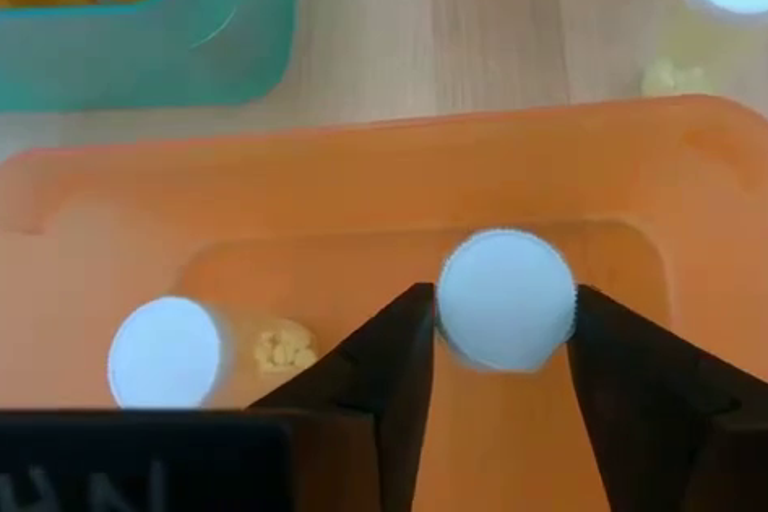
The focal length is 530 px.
### How do I get my jaws over to the shallow orange plastic bin near (x=708, y=220)? Need all three directions. Answer in a sentence.
Relative to the jaws and in their own frame, the shallow orange plastic bin near (x=708, y=220) is 6.1 cm right, 0.7 cm up and 4.1 cm forward.

### From where this photo was taken, how far away is the small round white-capped medicine bottle near (x=507, y=299)? Answer in a sentence.
The depth of the small round white-capped medicine bottle near (x=507, y=299) is 9.9 cm.

### What up/down adjustment of the end effector, in its own frame, centers it on the small round white-capped medicine bottle near (x=507, y=299)? Answer in a sentence.
The gripper's vertical error to the small round white-capped medicine bottle near (x=507, y=299), expressed in its own frame, is 0.8 cm up.

